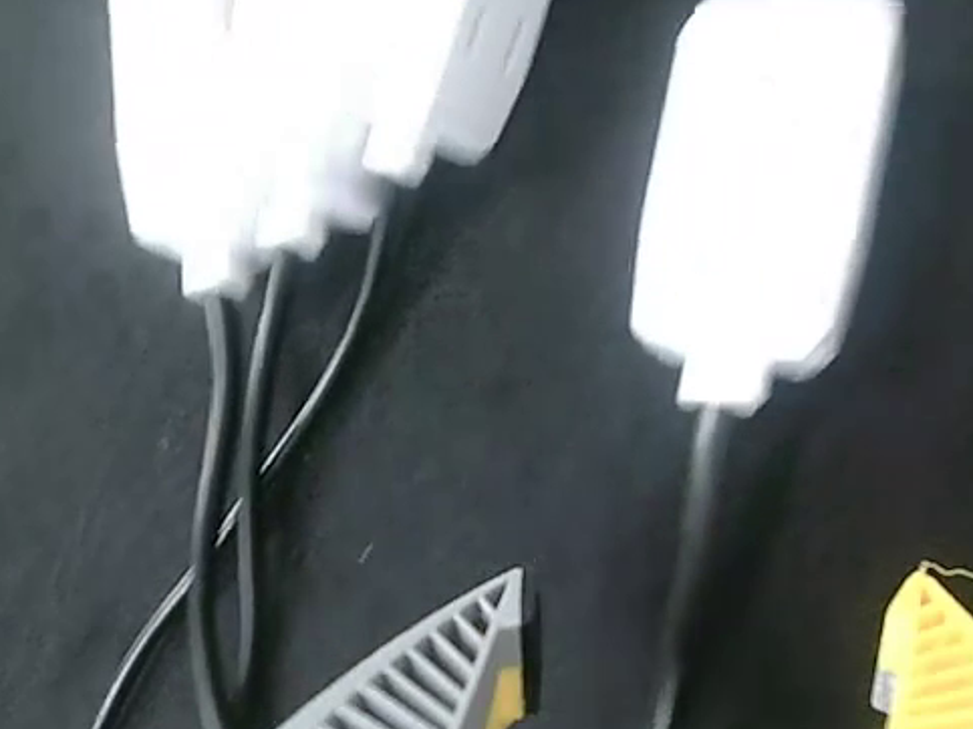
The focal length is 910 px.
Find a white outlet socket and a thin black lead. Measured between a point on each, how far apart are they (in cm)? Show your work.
White outlet socket: pixel (770, 174), depth: about 13.2 cm
Thin black lead: pixel (663, 687), depth: about 14.5 cm
Offset across the image: about 7.8 cm
Depth offset = 14.5 - 13.2 = 1.3 cm
Total distance = sqrt(offset across the image^2 + depth offset^2) = sqrt(7.8^2 + 1.3^2) = 7.9 cm
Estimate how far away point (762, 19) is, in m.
0.136
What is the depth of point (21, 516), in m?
0.197
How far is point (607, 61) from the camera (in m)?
0.165
